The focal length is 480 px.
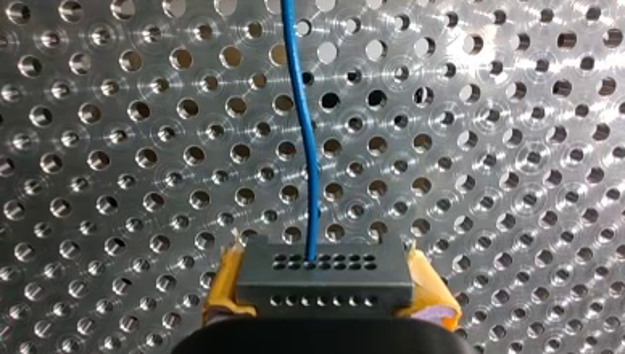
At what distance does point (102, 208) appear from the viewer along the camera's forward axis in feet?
0.709

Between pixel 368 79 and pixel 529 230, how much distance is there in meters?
0.106

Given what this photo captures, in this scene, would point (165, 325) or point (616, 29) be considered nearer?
point (616, 29)

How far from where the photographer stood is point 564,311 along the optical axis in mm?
242

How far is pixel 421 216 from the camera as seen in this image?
0.733ft

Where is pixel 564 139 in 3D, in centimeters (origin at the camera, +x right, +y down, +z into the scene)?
(11.3, -1.7, 21.7)

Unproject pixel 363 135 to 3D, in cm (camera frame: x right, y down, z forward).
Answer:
(2.2, -1.8, 21.2)

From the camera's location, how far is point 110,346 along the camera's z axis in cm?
23.5

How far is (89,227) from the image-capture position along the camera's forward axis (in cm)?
21.9

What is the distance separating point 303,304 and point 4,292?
0.616ft

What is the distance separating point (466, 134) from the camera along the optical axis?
21.9 centimetres

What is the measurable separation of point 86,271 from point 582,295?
240 mm

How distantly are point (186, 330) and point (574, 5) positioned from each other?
0.226 m

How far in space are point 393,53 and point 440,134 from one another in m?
0.041

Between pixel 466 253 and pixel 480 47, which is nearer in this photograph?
pixel 480 47

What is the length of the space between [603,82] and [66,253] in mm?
252

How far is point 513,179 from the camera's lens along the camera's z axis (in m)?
0.224

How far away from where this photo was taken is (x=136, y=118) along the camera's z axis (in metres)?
0.206

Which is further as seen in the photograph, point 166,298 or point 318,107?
point 166,298

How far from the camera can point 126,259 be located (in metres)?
0.223

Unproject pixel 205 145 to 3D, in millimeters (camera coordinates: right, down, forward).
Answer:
(-46, -13, 210)
